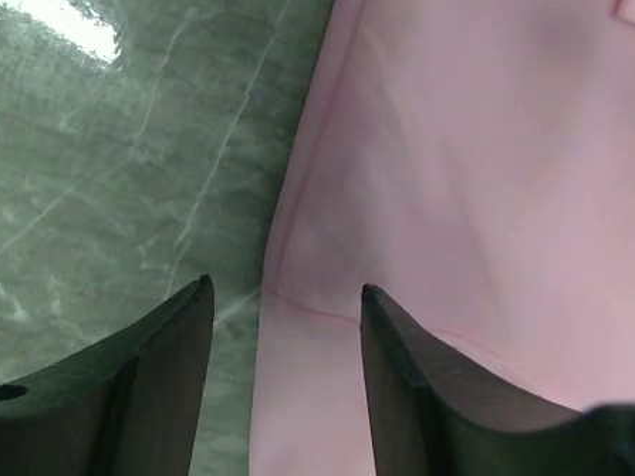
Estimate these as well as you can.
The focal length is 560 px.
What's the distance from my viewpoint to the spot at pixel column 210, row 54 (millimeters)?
145 millimeters
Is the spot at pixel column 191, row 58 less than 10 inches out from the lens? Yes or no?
yes
